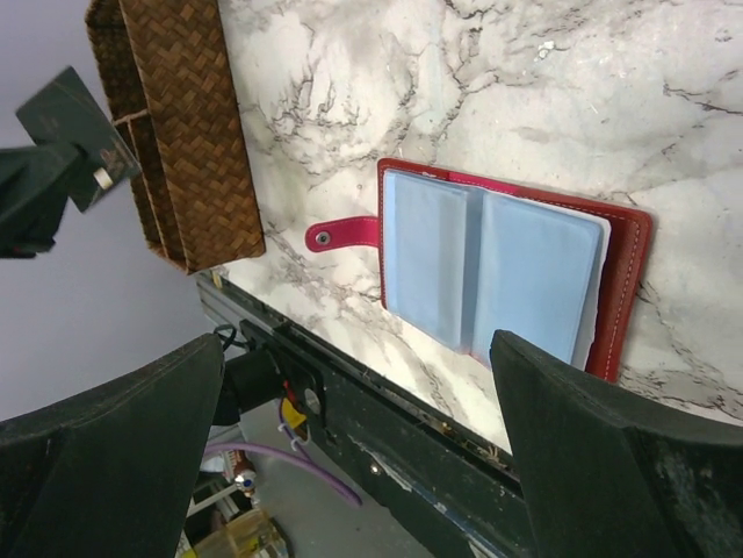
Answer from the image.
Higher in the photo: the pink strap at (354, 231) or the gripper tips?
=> the pink strap at (354, 231)
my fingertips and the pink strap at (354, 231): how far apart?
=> 167 mm
